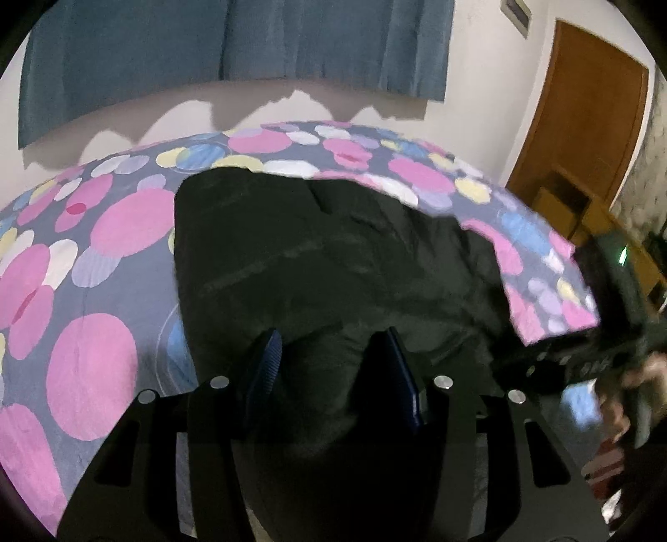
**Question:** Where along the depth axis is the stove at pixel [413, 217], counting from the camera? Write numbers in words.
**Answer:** Stove not visible.

**Question:** Guess how far the large black padded jacket at pixel [333, 258] is from the lens. Write numbers in words.
**Answer:** Seventeen centimetres.

**Question:** distance camera point [442, 193]
Write numbers in words.
**Answer:** Forty-seven centimetres.

**Question:** In this picture, how far from the camera is point [307, 420]? Write numbers in words.
**Answer:** Nine centimetres.

